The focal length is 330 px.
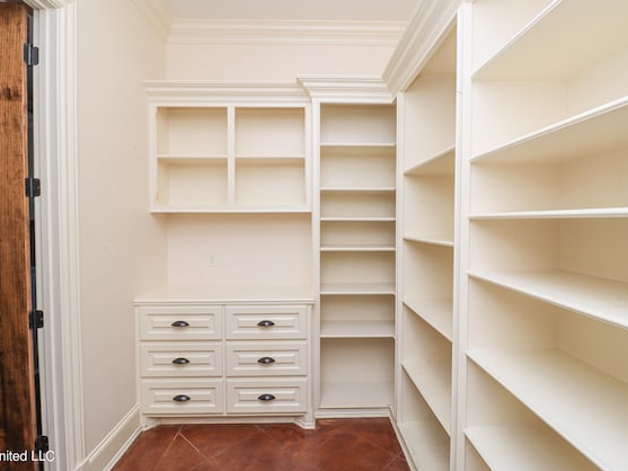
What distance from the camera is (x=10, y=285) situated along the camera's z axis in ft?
5.16

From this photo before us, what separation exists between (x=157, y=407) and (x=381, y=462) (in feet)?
5.22

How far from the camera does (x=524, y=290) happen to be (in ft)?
3.37

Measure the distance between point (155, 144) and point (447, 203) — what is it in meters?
2.26

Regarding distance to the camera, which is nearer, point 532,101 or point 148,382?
point 532,101

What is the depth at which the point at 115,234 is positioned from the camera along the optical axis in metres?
2.07

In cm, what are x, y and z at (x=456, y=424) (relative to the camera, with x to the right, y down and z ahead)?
(62, 82, 140)

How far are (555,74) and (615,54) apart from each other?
0.18m

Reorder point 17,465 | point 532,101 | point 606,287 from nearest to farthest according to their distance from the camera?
point 606,287 → point 532,101 → point 17,465

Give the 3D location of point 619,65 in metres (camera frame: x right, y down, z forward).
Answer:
(1.05, -0.58, 1.11)

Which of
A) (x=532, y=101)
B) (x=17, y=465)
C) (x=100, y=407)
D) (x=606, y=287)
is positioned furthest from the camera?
(x=100, y=407)

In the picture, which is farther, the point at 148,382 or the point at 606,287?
the point at 148,382

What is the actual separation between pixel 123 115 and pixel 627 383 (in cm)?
288

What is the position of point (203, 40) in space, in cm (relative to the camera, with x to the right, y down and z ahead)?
(-96, -170, 285)

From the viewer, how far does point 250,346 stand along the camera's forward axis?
2.36 meters

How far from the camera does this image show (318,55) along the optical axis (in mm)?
2879

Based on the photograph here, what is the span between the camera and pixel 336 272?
2.81 meters

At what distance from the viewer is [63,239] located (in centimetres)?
162

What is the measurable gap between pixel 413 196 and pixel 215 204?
5.20 ft

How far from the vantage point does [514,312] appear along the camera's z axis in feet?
4.44

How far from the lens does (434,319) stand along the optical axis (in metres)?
1.83

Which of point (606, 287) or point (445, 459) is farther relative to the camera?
point (445, 459)

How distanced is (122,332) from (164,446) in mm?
808
